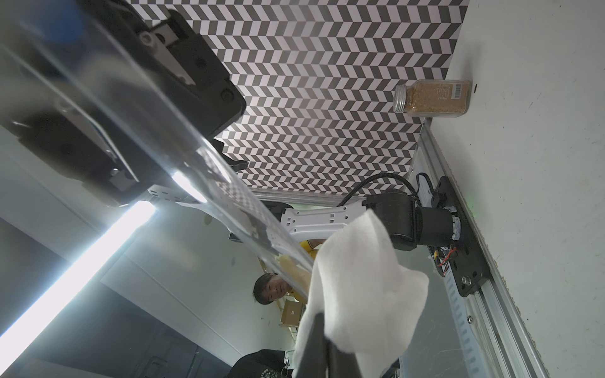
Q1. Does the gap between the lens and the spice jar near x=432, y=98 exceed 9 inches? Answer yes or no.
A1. Yes

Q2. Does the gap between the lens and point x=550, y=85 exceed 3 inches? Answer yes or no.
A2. Yes

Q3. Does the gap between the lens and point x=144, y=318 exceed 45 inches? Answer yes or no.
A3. Yes

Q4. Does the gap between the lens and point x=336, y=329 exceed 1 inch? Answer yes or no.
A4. Yes

